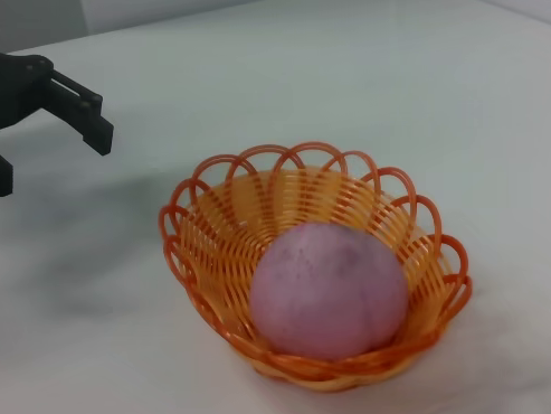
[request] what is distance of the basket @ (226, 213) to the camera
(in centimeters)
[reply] 37.2cm
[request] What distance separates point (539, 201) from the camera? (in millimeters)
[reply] 389mm
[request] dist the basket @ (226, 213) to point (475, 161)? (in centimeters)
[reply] 17.0cm
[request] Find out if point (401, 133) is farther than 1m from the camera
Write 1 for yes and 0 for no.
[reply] 0
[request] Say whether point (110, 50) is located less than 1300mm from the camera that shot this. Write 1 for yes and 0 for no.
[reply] 1
